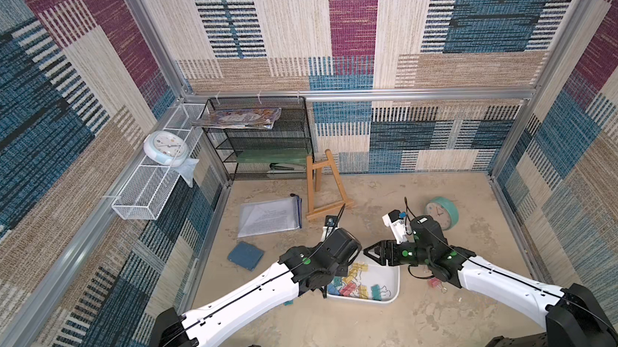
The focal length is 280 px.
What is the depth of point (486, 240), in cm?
101.8
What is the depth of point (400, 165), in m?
1.24
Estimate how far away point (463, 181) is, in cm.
121.7
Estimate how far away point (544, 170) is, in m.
0.95
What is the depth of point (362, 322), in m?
0.84
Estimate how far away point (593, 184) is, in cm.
76.2
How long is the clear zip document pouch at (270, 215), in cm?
24.3
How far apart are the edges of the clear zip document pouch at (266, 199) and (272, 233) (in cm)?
16.0
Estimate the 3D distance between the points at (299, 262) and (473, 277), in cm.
34.9
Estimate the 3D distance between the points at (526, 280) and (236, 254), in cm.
86.1
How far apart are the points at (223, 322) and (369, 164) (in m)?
0.91
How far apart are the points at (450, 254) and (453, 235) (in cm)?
41.4
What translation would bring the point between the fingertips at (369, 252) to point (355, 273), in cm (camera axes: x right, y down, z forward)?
-3.7, 9.5, 12.9
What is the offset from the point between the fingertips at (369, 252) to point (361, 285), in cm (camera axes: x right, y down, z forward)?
-1.8, 12.6, 10.6
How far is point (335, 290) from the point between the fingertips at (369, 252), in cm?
18.7
